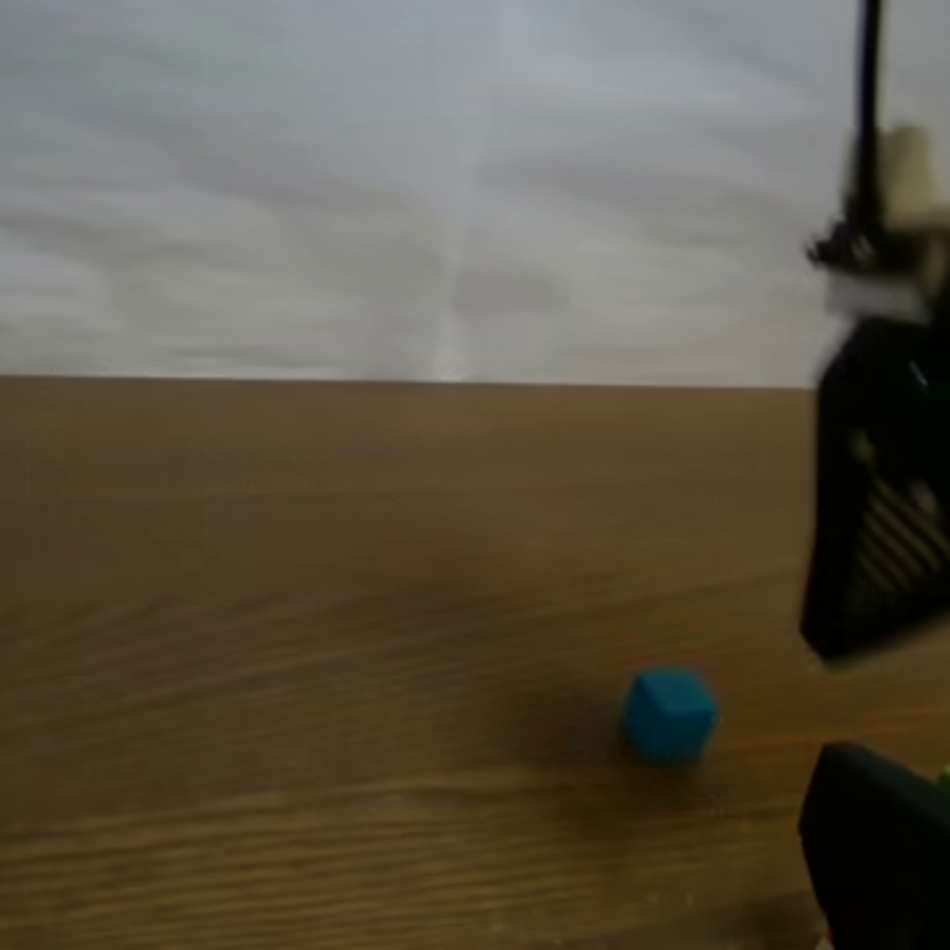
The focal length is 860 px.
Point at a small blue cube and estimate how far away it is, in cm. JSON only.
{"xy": [668, 708], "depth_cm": 35.1}
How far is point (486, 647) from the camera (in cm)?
40.9
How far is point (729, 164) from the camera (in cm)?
66.5
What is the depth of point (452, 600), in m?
0.440
